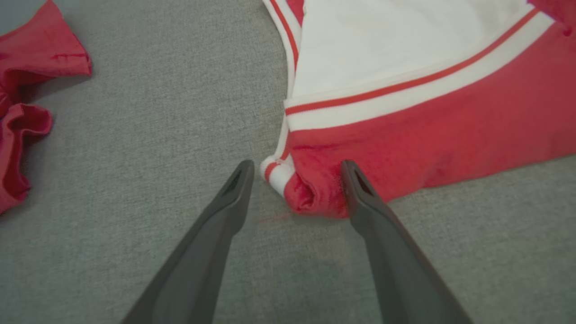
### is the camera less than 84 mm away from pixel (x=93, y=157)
no

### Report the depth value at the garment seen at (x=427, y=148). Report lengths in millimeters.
Roughly 106 mm from the viewpoint.

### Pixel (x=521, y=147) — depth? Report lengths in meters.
0.103 m, roughly.

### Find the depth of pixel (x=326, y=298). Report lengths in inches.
3.8 in.

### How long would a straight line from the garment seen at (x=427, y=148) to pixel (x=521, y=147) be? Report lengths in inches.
Approximately 1.9 in.

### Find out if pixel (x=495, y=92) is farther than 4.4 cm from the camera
yes

